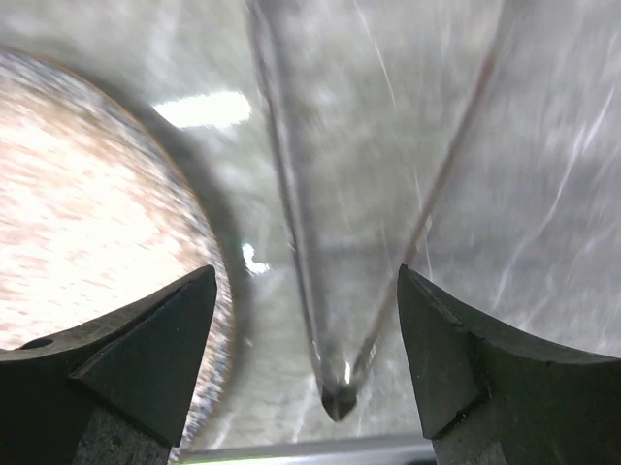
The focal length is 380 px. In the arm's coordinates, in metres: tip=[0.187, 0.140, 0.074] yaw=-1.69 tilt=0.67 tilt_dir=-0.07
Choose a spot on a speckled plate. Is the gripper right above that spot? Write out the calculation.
Speckled plate: at (104, 223)
Where the gripper would land: (314, 238)
Error right in the picture ≈ -0.116 m
Error up in the picture ≈ 0.009 m
Picture right, in the arm's axes = (cos(yaw), sin(yaw)) = (cos(-1.69), sin(-1.69)) = (-0.119, -0.993)
Picture up, in the arm's axes = (-sin(yaw), cos(yaw)) = (0.993, -0.119)
Move = error right × picture right + error up × picture up = -0.116 × (-0.119, -0.993) + 0.009 × (0.993, -0.119) = (0.023, 0.114) m
New position = tip + move = (0.187, 0.140) + (0.023, 0.114) = (0.210, 0.254) m
Length of the move = √(0.023² + 0.114²) = 0.116 m
Lined up (within 0.02 m)? 0.116 ≥ 0.02, so no
